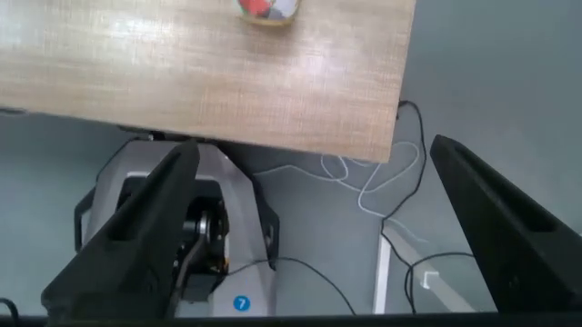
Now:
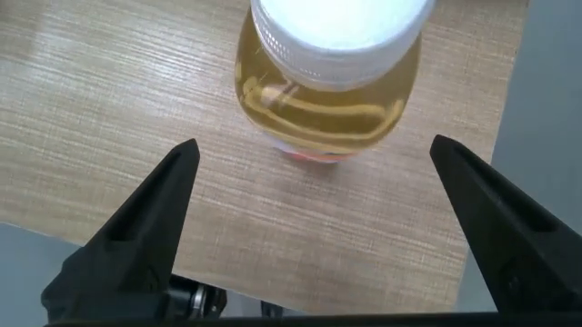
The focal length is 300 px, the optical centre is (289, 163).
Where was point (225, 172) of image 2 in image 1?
[200, 42]
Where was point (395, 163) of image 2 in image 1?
[338, 19]
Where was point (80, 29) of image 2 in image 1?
out of view
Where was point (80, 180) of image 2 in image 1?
[79, 64]
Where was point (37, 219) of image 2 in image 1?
[50, 101]
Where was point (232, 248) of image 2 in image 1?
[215, 104]
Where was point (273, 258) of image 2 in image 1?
[248, 107]
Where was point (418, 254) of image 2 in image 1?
[362, 90]
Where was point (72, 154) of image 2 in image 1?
[67, 43]
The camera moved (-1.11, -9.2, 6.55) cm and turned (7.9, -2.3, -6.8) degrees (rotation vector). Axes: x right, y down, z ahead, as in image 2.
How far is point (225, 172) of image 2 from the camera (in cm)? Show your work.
Same point in image 1: (200, 42)
Lens distortion: small
Corrected for the turn = (200, 42) rotated by (-7.9, 2.3, 6.8) degrees = (228, 80)
Disparity in y = 80 - 172 = -92 px
Pixels from centre = 80 - 163 = -83 px
Depth = (focal length · move down - pixels from centre · move ahead) / disparity = (300 · (-9.2) - (-83) · 6.55) / (-92) = (-2760 - (-543.65)) / (-92) = -2216.35 / (-92) = 24.1 cm
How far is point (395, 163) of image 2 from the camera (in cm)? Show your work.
Same point in image 1: (338, 19)
Lens distortion: small
Corrected for the turn = (338, 19) rotated by (-7.9, 2.3, 6.8) degrees = (361, 73)
Disparity in y = 73 - 163 = -90 px
Pixels from centre = 73 - 163 = -90 px
Depth = (focal length · move down - pixels from centre · move ahead) / disparity = (300 · (-9.2) - (-90) · 6.55) / (-90) = (-2760 - (-589.5)) / (-90) = -2170.5 / (-90) = 24.1 cm
